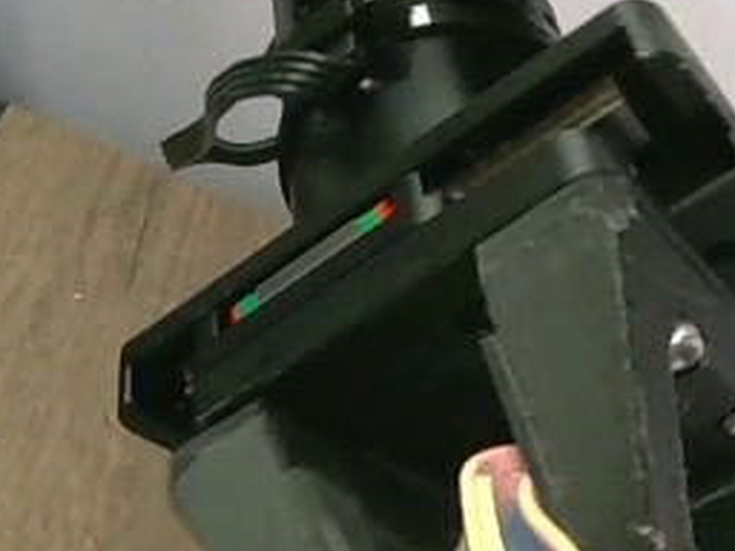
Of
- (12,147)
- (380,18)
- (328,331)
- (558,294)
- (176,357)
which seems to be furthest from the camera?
(12,147)

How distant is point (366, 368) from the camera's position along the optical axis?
0.495ft

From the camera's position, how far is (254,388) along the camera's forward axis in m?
0.153

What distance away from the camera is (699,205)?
157mm

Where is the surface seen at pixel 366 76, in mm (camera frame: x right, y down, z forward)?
(0, -34, 193)

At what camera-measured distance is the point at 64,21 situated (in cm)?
68.2

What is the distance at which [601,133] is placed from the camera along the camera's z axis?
144 mm

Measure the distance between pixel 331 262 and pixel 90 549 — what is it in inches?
12.82

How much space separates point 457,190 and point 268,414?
0.039 meters

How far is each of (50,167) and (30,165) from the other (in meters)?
0.010

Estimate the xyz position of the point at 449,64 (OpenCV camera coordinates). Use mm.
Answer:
(14, -35, 186)

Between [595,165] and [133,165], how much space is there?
54.2 centimetres

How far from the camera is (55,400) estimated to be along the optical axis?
1.629 feet

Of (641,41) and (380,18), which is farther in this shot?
(380,18)

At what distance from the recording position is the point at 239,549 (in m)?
0.145

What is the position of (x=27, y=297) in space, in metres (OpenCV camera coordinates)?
(-0.153, 0.010, 0.537)

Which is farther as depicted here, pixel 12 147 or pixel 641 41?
pixel 12 147

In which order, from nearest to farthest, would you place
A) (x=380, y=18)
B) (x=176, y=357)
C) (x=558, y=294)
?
(x=558, y=294) → (x=176, y=357) → (x=380, y=18)

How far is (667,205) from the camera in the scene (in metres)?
0.156

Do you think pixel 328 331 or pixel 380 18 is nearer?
pixel 328 331

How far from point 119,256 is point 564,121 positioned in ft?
1.517

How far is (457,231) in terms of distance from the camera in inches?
5.55

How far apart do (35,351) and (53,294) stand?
0.135ft
